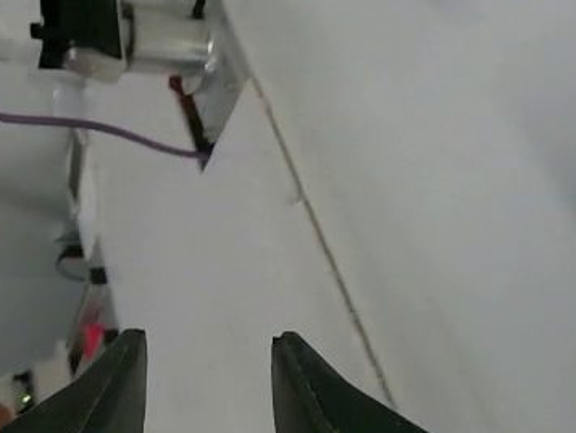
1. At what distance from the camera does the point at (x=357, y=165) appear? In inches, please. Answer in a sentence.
The camera is separated from the point at (x=357, y=165) by 16.8 in.
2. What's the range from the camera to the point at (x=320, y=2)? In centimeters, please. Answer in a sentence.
In camera coordinates, the point at (x=320, y=2) has a depth of 46.0 cm.
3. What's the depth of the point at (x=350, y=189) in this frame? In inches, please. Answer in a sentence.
The z-distance from the camera to the point at (x=350, y=189) is 17.1 in.
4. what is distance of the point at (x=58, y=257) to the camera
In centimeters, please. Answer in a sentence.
Along the camera's viewing axis, the point at (x=58, y=257) is 140.7 cm out.
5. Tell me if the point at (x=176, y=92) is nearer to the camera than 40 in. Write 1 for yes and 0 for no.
1
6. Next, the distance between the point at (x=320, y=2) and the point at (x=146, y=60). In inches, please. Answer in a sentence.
The distance from the point at (x=320, y=2) to the point at (x=146, y=60) is 7.3 in.
